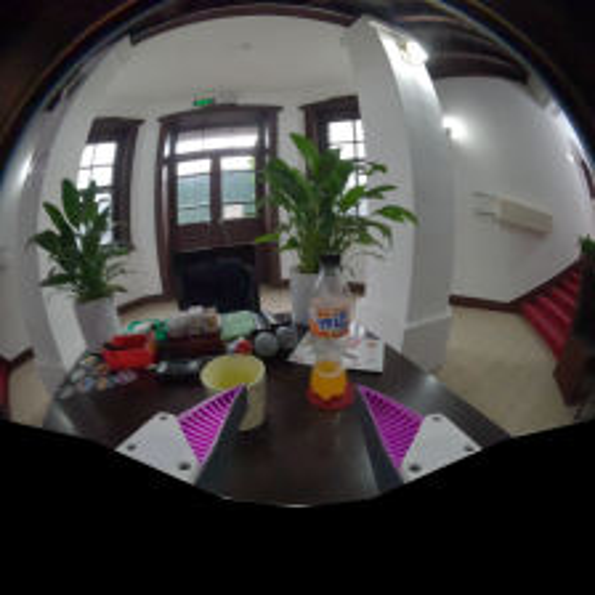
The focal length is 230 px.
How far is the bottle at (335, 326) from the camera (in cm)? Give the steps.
Physical span ~ 5.1 cm
Opposite edges: (312, 326), (349, 326)
Span in pixels = 349 - 312 = 37 px
Depth = focal length * physical span / span in pixels = 230 * 5.1 / 37 = 31.7 cm
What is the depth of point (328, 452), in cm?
26.7
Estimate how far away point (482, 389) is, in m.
1.09
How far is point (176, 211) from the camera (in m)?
3.17
